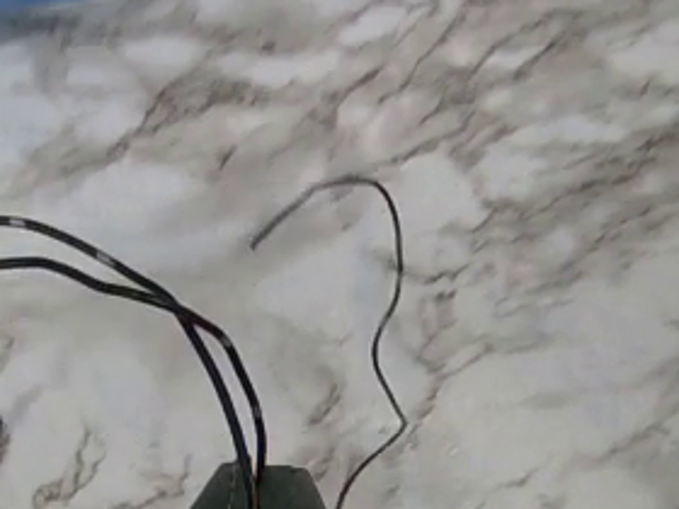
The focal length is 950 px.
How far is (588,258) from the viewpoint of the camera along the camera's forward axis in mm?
333

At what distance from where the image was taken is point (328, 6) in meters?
0.302

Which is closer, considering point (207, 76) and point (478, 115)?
point (207, 76)

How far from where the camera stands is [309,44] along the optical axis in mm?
300

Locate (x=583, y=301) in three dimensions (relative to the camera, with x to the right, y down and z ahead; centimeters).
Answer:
(8.4, 1.7, 33.3)

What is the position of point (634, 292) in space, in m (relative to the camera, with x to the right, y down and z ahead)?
(0.104, 0.014, 0.339)

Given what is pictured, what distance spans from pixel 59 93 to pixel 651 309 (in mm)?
213

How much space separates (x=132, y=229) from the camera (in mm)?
283

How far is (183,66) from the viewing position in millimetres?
288

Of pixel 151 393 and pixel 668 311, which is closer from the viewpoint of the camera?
pixel 151 393

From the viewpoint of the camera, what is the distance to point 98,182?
28.0 cm

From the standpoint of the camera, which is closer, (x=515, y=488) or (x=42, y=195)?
(x=42, y=195)

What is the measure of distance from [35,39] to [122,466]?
127 mm

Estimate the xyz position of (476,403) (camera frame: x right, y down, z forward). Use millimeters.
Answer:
(46, 51, 321)

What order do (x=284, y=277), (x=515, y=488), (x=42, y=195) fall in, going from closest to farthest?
(x=42, y=195)
(x=284, y=277)
(x=515, y=488)

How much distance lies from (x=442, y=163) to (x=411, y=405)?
80 mm

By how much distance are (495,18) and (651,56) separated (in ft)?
0.197

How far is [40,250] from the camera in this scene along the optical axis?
0.902 feet

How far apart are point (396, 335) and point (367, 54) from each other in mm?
89

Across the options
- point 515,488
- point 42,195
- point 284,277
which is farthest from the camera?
point 515,488

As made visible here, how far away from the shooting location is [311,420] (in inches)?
11.90

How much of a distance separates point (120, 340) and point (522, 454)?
0.472 feet

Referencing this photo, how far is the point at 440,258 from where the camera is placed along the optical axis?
315 millimetres
